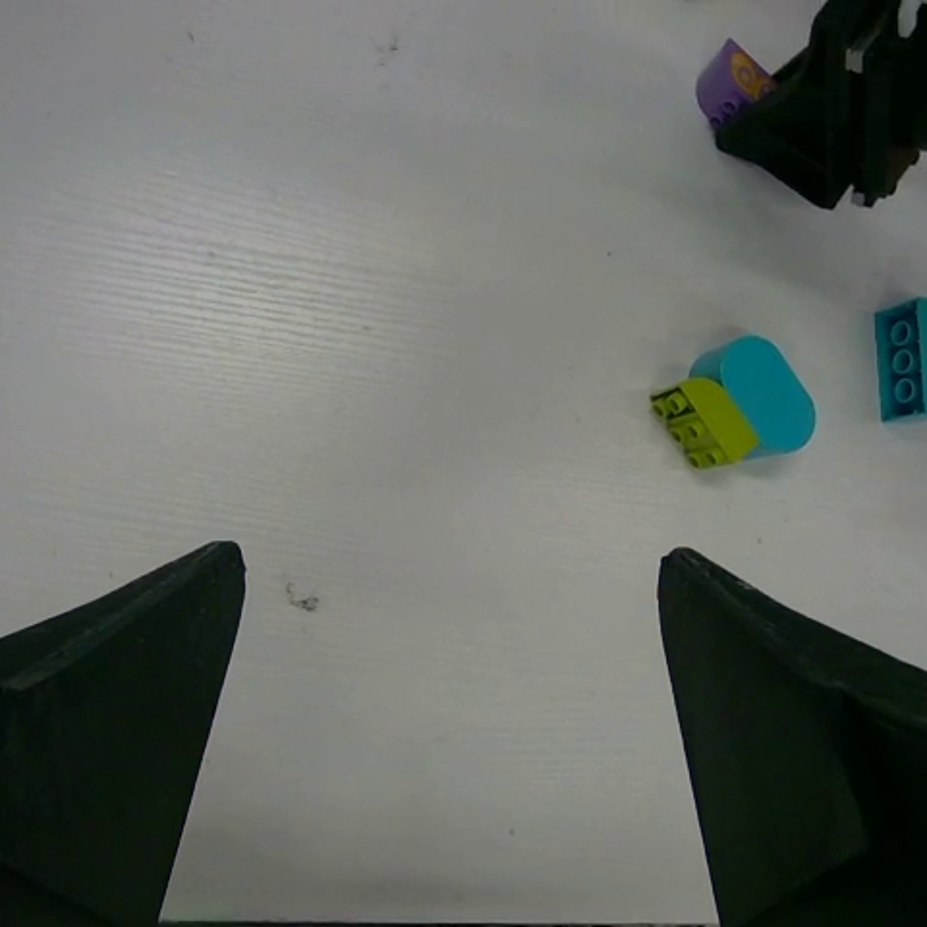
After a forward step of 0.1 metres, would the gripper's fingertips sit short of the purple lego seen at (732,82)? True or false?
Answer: true
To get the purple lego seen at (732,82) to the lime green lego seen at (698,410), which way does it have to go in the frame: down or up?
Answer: down
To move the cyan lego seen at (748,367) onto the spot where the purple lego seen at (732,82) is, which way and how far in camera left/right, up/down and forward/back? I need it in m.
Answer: left: 0.003 metres, up: 0.146 metres, forward: 0.010 metres
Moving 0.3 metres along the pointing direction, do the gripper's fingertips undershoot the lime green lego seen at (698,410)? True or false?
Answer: false
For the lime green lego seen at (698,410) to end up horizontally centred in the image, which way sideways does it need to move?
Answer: left
